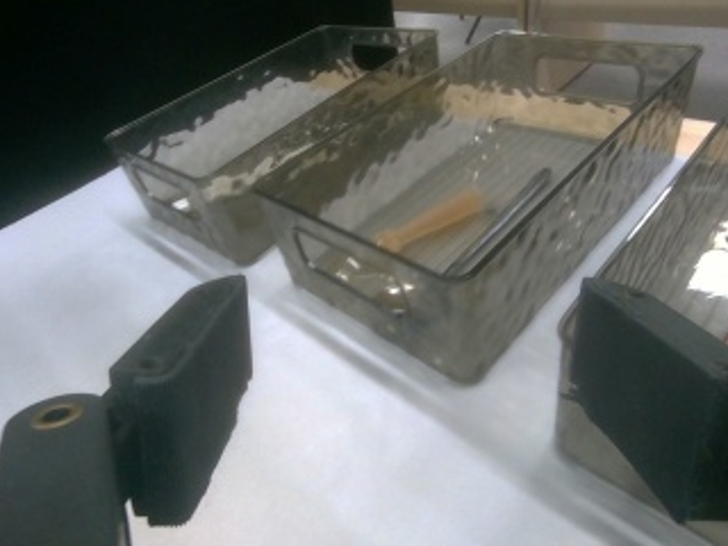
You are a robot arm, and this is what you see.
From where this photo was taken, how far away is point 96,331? 34.0 centimetres
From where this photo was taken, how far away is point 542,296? 27.0 centimetres
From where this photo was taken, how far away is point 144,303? 35.2 centimetres
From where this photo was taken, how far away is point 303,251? 29.3 centimetres
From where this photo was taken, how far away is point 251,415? 26.4 centimetres
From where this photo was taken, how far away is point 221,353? 8.0 centimetres
